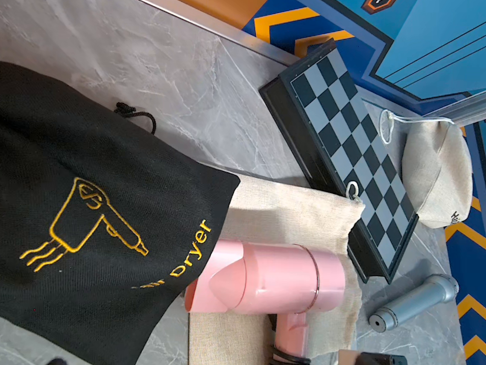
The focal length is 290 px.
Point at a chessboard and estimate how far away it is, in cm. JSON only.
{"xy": [313, 99], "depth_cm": 38.6}
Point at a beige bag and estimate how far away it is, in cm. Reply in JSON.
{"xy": [435, 174], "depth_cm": 51.9}
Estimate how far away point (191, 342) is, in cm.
27.9
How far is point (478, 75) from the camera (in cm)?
57.1
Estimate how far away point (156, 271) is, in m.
0.207
